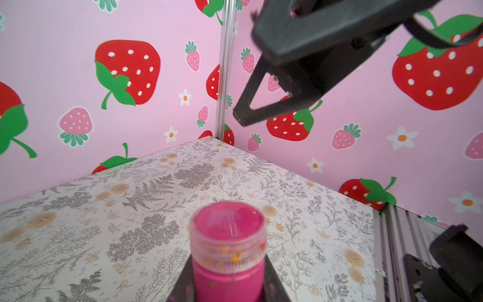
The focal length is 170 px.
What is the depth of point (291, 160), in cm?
72.0
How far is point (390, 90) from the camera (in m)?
0.474
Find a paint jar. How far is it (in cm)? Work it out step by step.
Position in the image: (227, 284)
Endpoints: (191, 251), (266, 251)
Apparent size = 266 − 191 = 75 px
Real size ≈ 3.0 cm
Depth = focal length × real size ÷ apparent size = 170 × 3.0 ÷ 75 = 6.8 cm
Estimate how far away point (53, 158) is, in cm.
43.7
